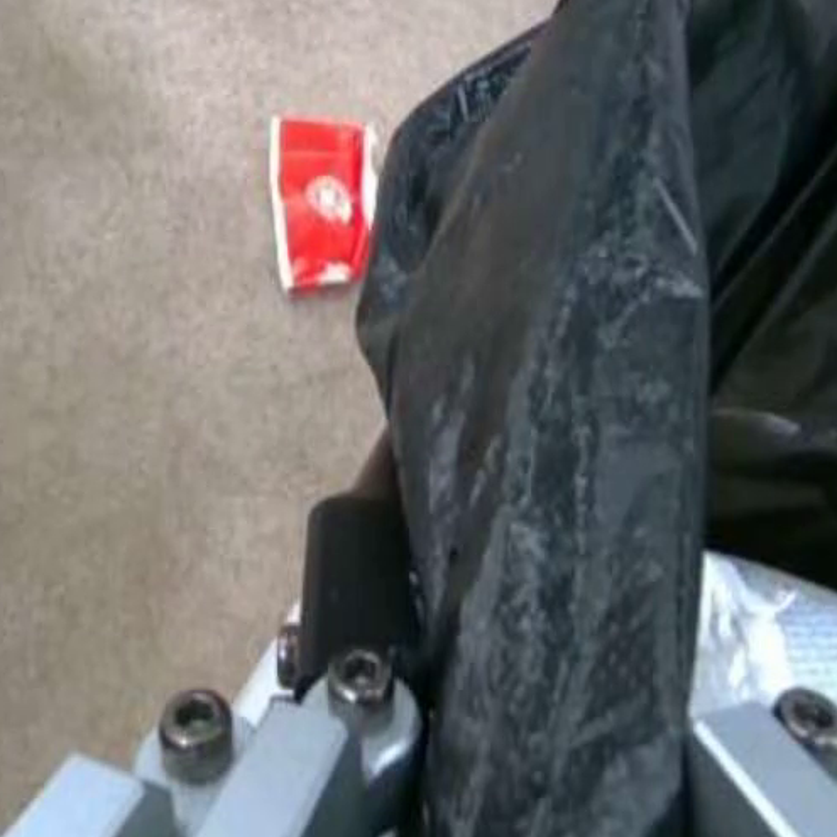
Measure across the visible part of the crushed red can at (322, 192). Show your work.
Physical span ≈ 14.7 cm
Edge pixels: (322, 120), (322, 288)
Span in pixels = 288 - 120 = 168 px
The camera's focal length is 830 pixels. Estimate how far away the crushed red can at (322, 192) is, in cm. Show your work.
Distance = focal length · physical span / span in pixels = 830 · 14.7 / 168 = 72.6 cm
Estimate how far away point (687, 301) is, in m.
0.099
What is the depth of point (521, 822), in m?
0.086
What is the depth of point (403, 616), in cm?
11.2
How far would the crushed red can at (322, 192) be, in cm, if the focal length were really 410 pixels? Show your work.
Distance = focal length · physical span / span in pixels = 410 · 14.7 / 168 = 35.9 cm
